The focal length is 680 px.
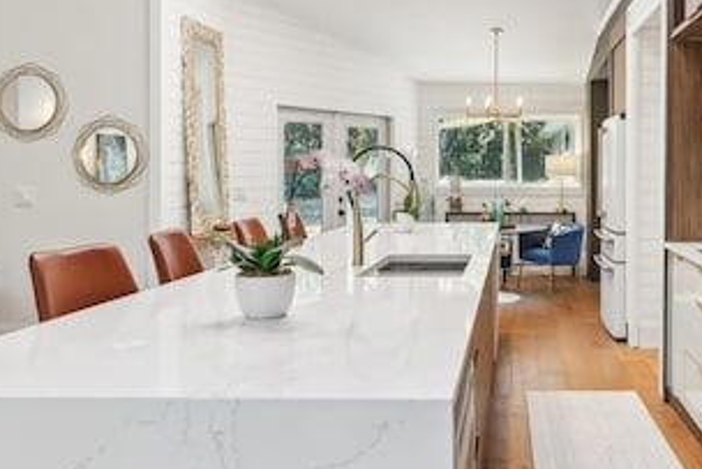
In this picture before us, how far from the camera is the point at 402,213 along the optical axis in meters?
4.20

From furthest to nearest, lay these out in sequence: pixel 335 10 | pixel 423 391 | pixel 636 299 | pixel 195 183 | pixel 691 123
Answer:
pixel 335 10
pixel 195 183
pixel 636 299
pixel 691 123
pixel 423 391

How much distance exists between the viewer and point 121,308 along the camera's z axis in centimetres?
220

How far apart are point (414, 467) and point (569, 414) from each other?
8.49 feet

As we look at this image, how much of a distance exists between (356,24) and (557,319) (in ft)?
12.1

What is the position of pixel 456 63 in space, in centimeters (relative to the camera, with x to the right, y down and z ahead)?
(135, -219, 855)

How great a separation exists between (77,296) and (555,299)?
16.5 feet

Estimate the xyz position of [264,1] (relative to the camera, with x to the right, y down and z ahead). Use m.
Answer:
(-0.79, -2.24, 6.69)

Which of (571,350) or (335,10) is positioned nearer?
(571,350)

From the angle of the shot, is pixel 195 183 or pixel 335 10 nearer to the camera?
pixel 195 183

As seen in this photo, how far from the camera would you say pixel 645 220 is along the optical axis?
4610 mm

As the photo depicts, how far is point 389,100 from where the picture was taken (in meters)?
8.76

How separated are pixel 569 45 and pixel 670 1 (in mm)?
4005

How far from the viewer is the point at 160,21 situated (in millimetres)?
5069

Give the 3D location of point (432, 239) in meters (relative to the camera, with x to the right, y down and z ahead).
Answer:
(0.49, 0.02, 4.02)

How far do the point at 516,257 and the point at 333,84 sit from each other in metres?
2.82

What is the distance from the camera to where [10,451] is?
1.39 meters

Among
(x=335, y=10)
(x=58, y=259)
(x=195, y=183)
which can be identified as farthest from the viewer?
(x=335, y=10)

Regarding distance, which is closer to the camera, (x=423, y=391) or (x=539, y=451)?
(x=423, y=391)

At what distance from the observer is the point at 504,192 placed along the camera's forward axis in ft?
31.3

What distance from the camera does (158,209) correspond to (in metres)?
5.18

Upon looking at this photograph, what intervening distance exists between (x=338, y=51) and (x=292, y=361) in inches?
264

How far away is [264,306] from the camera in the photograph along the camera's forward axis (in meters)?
1.91
